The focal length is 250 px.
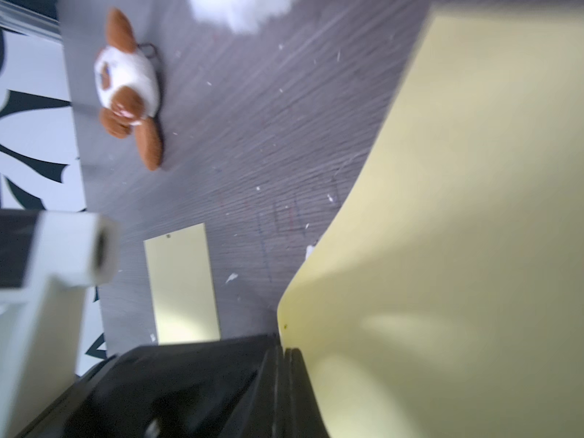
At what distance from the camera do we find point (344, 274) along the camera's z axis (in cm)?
10.9

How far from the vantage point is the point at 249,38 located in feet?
0.441

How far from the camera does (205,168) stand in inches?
7.08

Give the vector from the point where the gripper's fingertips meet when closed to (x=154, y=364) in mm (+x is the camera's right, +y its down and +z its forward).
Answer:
(-59, 7, 10)

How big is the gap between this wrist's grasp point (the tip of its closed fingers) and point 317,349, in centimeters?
2.9

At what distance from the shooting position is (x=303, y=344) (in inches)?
4.90

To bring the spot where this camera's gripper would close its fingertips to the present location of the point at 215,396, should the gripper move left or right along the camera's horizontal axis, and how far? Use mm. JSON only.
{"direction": "left", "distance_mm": 34}

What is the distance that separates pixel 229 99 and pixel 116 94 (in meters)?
0.113

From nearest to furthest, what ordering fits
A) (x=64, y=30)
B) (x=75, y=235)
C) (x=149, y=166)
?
(x=75, y=235) → (x=149, y=166) → (x=64, y=30)

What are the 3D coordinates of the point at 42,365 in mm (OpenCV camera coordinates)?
(-97, 54, 94)

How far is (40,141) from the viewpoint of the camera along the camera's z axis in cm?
55.0

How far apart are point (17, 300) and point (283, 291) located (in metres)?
0.106

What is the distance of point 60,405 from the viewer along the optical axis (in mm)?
100

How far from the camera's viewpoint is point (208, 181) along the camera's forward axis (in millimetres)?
179

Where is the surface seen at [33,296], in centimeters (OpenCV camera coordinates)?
(-9.5, 2.6, 8.9)

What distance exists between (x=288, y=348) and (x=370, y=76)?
3.94 inches

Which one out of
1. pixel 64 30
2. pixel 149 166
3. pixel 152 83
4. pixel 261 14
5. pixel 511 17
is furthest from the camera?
pixel 64 30

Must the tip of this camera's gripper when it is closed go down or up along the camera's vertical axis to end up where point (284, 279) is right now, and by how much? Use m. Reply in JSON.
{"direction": "up", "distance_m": 0.020}

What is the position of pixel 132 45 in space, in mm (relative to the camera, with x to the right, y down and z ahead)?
(-129, -132, 199)

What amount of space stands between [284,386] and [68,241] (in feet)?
0.326

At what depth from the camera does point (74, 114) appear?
1.786 feet

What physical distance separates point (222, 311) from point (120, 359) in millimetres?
72

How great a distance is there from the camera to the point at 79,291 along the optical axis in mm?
110

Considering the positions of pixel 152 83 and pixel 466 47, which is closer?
pixel 466 47

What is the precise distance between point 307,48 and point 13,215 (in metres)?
0.135

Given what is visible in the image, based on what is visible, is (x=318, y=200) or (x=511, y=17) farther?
(x=318, y=200)
